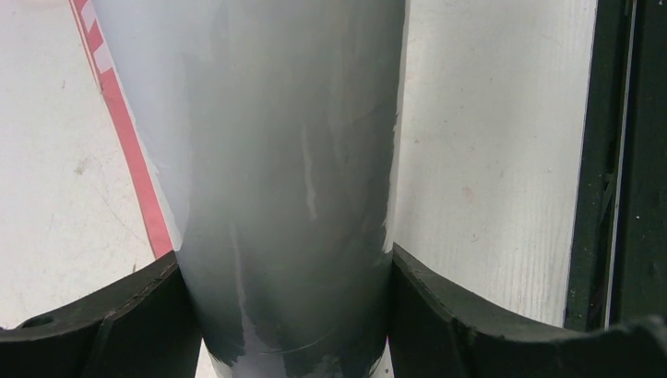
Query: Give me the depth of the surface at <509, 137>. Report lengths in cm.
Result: 29.0
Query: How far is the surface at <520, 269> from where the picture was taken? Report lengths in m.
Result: 0.275
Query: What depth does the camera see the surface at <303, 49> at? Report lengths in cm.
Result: 7.0
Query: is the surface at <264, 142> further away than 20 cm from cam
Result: no
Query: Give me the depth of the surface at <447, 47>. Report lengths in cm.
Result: 31.3
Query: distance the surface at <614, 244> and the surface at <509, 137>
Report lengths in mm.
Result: 95
